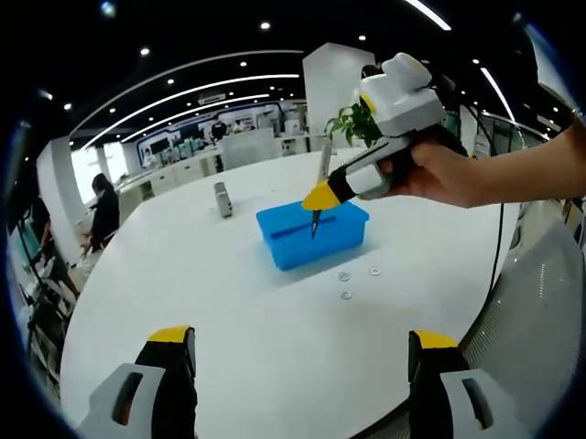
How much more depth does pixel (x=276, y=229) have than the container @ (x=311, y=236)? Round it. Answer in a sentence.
It's 10 centimetres deeper.
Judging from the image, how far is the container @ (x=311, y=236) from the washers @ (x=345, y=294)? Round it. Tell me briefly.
Around 9 centimetres, point to point.
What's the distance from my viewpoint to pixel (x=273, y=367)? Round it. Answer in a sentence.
Pixel (x=273, y=367) sits about 17 centimetres away.
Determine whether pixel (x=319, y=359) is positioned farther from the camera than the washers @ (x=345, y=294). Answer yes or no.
no
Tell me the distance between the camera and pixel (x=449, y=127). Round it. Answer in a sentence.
It's 119 centimetres away.
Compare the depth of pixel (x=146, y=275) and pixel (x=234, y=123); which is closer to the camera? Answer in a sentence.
Pixel (x=146, y=275) sits closer.
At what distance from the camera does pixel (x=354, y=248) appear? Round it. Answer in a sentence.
It's roughly 32 centimetres from the lens.
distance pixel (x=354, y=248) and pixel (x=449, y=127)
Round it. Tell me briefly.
Around 184 centimetres, point to point.
